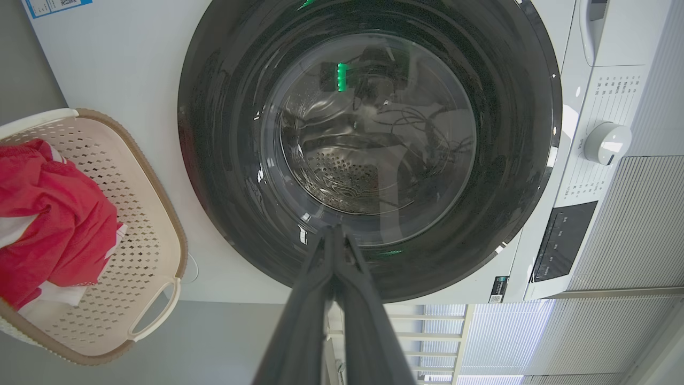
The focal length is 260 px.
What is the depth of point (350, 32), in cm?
28.9
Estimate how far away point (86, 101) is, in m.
0.35
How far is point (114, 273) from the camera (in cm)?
40.0
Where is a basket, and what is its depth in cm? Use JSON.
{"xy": [86, 333], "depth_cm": 31.6}
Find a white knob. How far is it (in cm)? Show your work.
Location: (609, 140)
Opposite edges: (600, 163), (614, 123)
Span in pixels = √((614 − 600)² + (163 − 123)²) = 42 px
Actual span ≈ 4.9 cm
Distance from the camera = focal length × actual span / span in pixels = 260 × 4.9 / 42 = 30.3 cm
